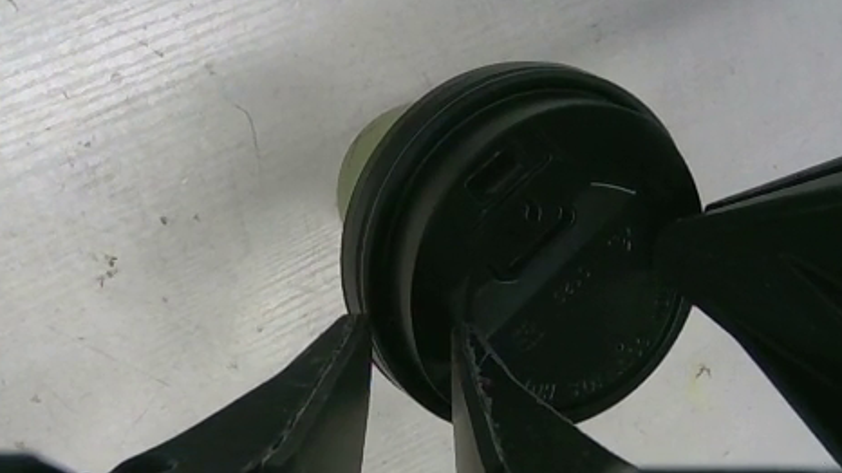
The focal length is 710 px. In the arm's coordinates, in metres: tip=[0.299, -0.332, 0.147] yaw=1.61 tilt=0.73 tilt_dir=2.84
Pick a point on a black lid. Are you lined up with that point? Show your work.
Black lid: at (514, 201)
Spot straight below the gripper: (407, 334)
Offset right in the image ≈ 0.023 m
Offset up in the image ≈ 0.028 m
Image right, in the arm's axes = (cos(yaw), sin(yaw)) = (cos(1.61), sin(1.61)) = (-0.039, 0.999)
Image up, in the arm's axes = (-sin(yaw), cos(yaw)) = (-0.999, -0.039)
Move = offset right × image right + offset up × image up = 0.023 × (-0.039, 0.999) + 0.028 × (-0.999, -0.039) = (-0.029, 0.022) m
New position = tip + move = (0.299, -0.332) + (-0.029, 0.022) = (0.270, -0.310) m
Length of the move = √((-0.029)² + 0.022²) = 0.036 m
Lined up (within 0.02 m)? 0.036 ≥ 0.02, so no
